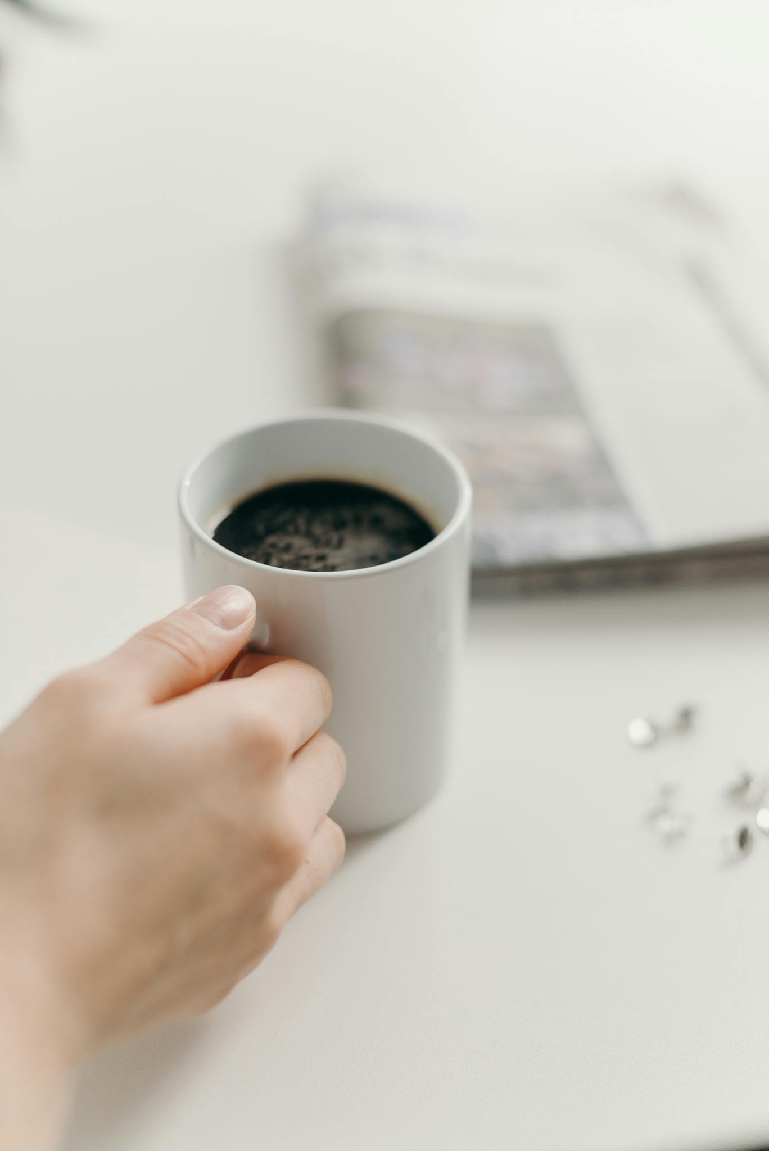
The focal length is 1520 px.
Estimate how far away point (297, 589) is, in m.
0.392
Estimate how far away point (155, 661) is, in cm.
37.3
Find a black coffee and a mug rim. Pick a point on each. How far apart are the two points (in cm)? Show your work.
Black coffee: pixel (322, 526), depth: about 45.0 cm
Mug rim: pixel (350, 419), depth: about 45.2 cm
Offset across the image: about 3.3 cm
Depth offset = 45.2 - 45.0 = 0.2 cm
Distance = sqrt(offset across the image^2 + depth offset^2) = sqrt(3.3^2 + 0.2^2) = 3.3 cm
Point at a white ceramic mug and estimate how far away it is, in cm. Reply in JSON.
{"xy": [354, 608], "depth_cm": 39.5}
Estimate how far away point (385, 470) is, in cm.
45.8
